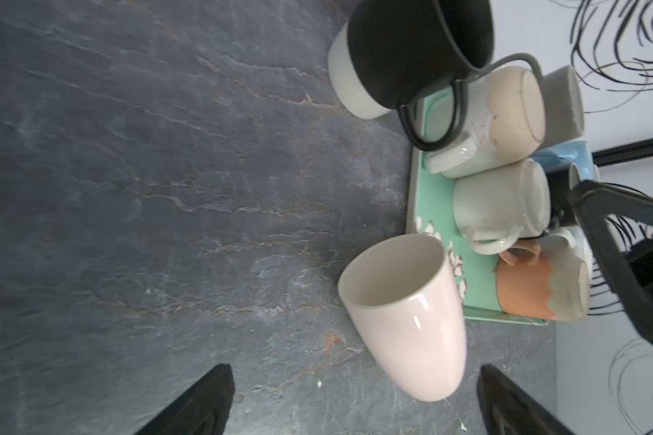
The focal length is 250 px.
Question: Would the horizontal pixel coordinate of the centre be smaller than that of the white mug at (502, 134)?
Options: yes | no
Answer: yes

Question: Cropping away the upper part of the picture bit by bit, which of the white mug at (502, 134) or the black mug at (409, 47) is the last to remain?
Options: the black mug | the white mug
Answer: the white mug

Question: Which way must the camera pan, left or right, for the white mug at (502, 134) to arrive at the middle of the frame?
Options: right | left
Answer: right

